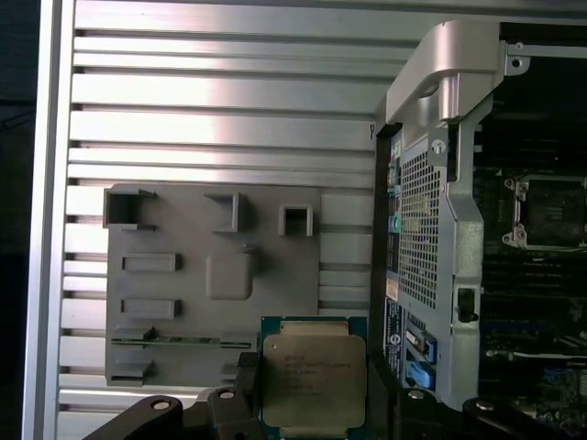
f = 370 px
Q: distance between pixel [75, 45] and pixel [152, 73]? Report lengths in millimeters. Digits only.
88
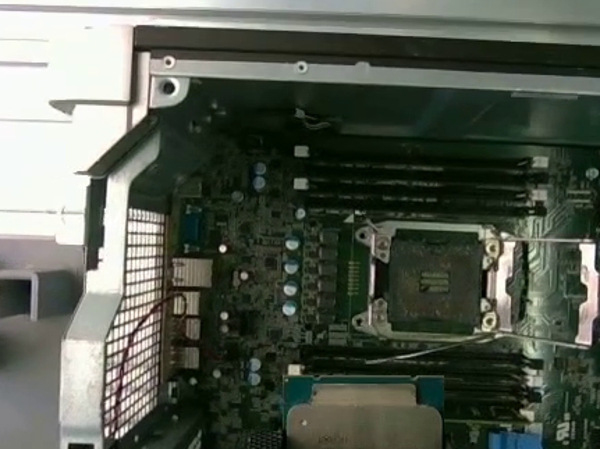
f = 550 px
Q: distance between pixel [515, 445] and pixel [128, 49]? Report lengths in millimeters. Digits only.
315
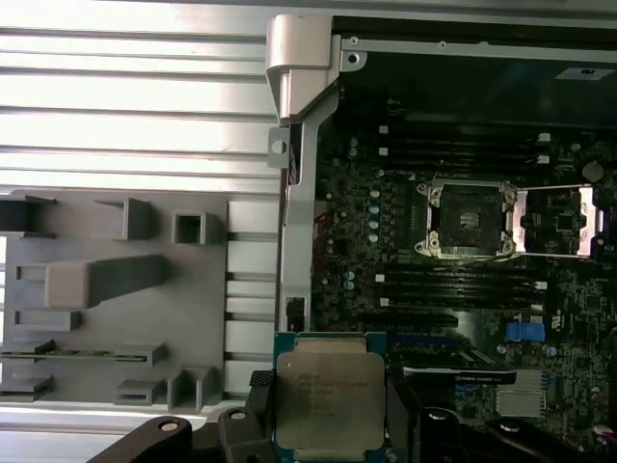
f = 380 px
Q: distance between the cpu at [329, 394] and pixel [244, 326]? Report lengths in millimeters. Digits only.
244
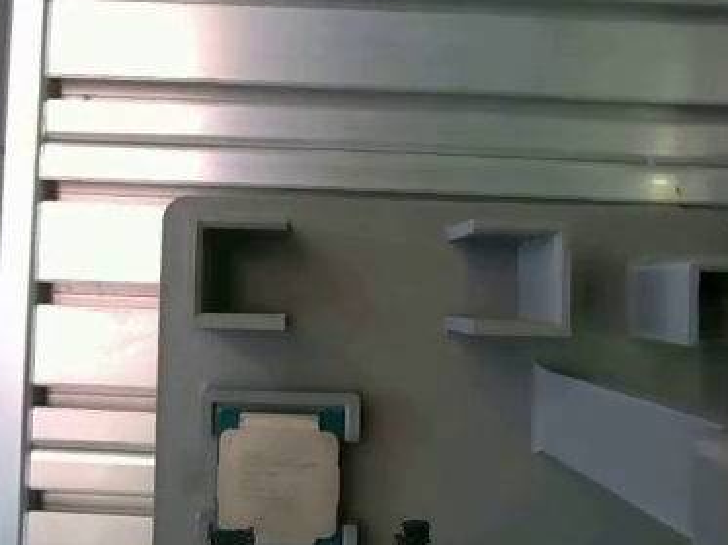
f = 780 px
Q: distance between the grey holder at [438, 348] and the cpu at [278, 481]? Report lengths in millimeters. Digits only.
77
